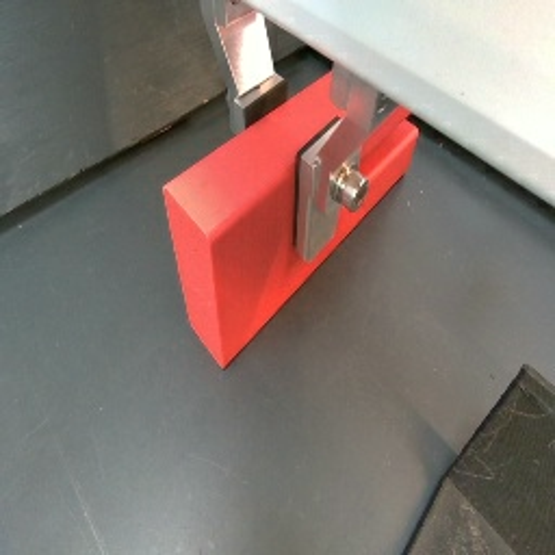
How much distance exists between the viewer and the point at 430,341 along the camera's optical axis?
158mm

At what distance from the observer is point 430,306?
0.550 ft

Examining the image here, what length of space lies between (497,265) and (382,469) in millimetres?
113

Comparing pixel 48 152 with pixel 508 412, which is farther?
pixel 48 152

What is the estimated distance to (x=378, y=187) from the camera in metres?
0.19

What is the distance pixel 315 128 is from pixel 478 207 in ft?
0.44

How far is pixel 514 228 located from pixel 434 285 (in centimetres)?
6.7

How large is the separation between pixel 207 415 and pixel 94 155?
5.25 inches

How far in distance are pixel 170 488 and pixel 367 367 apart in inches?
3.51

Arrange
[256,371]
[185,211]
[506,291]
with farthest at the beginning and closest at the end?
1. [506,291]
2. [256,371]
3. [185,211]

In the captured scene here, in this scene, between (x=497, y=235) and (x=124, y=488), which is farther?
(x=497, y=235)

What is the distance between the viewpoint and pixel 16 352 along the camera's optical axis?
146 mm

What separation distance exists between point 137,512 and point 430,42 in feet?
0.45

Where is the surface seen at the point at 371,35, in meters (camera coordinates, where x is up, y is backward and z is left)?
(0.037, -0.068, -0.021)

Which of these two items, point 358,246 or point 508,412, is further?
point 358,246

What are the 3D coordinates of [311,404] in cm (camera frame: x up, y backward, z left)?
(-4.0, -14.1, -1.7)

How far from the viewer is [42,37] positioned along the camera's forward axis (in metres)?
0.18

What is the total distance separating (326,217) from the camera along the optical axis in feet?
0.45

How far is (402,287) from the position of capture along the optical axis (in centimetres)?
17.2

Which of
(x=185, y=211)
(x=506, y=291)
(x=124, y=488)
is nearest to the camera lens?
(x=185, y=211)

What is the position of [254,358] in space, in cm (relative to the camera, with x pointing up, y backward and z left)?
(-2.7, -15.0, 0.7)

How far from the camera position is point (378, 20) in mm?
66

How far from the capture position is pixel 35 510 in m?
0.12
